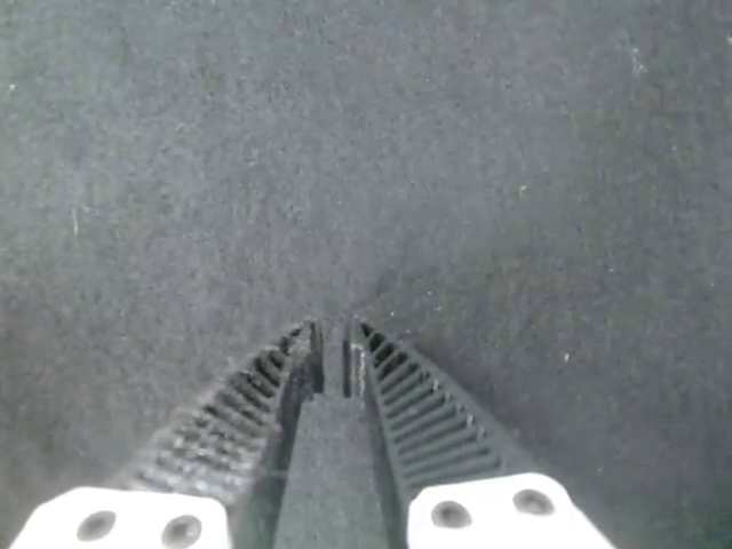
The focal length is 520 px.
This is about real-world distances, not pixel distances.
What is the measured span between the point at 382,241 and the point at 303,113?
0.145 feet

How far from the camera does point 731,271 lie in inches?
5.69

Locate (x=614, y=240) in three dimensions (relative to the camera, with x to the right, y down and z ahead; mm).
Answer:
(71, -7, 146)

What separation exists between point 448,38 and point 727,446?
138 millimetres

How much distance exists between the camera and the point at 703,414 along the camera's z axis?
0.466 ft

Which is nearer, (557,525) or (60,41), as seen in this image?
(557,525)

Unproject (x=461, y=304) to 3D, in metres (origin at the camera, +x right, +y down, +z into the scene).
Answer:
(0.029, 0.011, 0.146)

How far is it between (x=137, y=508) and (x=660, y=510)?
5.31 inches

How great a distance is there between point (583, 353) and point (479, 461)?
0.073m

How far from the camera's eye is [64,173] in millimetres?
153

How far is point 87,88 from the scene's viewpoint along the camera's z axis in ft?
0.508

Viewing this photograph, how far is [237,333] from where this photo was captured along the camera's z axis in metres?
0.147

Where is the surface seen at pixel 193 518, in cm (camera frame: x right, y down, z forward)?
(-2.3, 3.5, 7.3)

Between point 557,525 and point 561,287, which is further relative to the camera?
point 561,287

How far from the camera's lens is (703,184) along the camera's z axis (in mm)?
147

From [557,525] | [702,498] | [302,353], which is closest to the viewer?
[557,525]

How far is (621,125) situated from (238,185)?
0.364 ft

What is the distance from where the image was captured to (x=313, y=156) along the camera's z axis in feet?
0.494

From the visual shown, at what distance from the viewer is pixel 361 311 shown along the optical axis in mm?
147

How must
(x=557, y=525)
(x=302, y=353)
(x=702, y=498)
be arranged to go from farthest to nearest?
(x=702, y=498), (x=302, y=353), (x=557, y=525)

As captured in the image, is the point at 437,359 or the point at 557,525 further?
the point at 437,359

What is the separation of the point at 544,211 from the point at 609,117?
0.033 metres

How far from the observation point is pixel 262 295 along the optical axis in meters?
0.148
